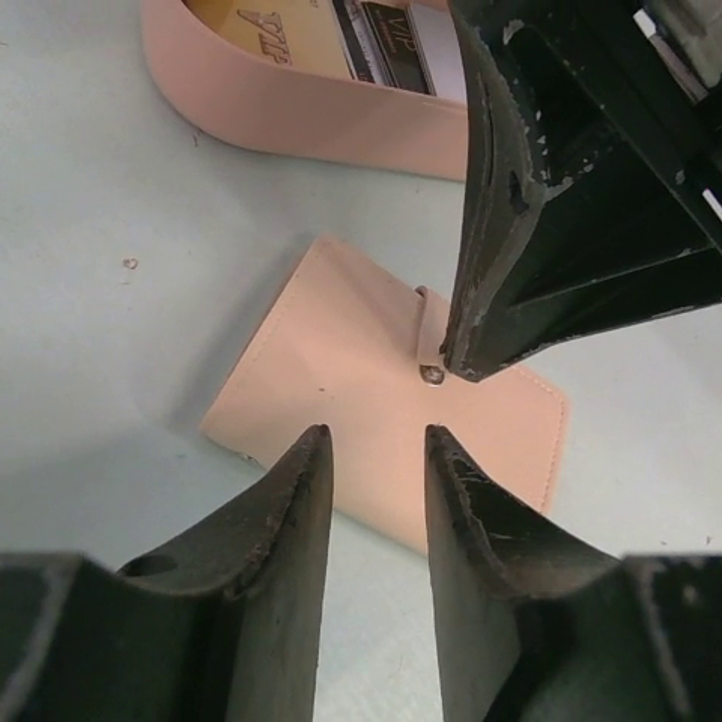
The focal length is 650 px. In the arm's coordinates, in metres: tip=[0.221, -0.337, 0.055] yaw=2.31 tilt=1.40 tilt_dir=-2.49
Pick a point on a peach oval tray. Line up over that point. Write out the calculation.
Peach oval tray: pixel (285, 112)
Spot straight below the gripper: (303, 497)
Offset right in the image: about -0.025 m
Offset up in the image: about 0.117 m
Image right, in the arm's axes = (cos(yaw), sin(yaw)) = (cos(2.31), sin(2.31)) = (-0.674, 0.739)
Image up, in the arm's axes = (-sin(yaw), cos(yaw)) = (-0.739, -0.674)
Move = offset right * image right + offset up * image up = -0.025 * (-0.674, 0.739) + 0.117 * (-0.739, -0.674) = (-0.070, -0.097) m
Target = tip + move = (0.221, -0.337) + (-0.070, -0.097) = (0.151, -0.434) m
Distance to move = sqrt((-0.070)^2 + (-0.097)^2) = 0.120 m
Lined up to begin with (within 0.02 m)? 0.120 >= 0.02, so no
